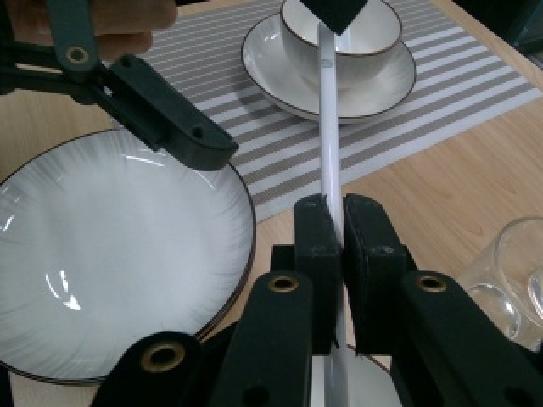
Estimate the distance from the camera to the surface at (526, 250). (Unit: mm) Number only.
241
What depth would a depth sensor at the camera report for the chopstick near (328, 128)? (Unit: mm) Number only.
121
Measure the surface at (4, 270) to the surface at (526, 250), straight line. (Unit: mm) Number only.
348
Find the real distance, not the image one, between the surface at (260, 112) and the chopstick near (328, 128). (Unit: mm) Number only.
259
